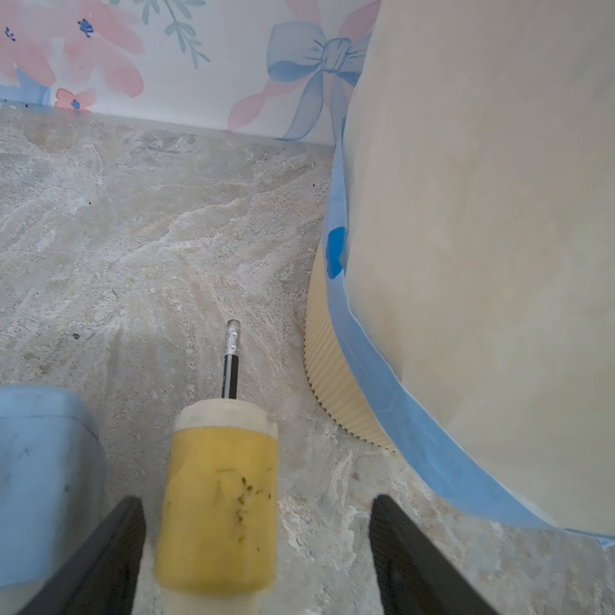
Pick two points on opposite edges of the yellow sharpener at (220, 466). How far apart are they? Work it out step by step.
True span ≈ 4.4 cm
Endpoints: (168, 466), (277, 468)
Span in pixels = √((277 - 168)² + (468 - 466)²) = 109 px
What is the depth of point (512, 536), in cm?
22.6
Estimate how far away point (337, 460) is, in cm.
22.5
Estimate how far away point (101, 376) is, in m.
0.219
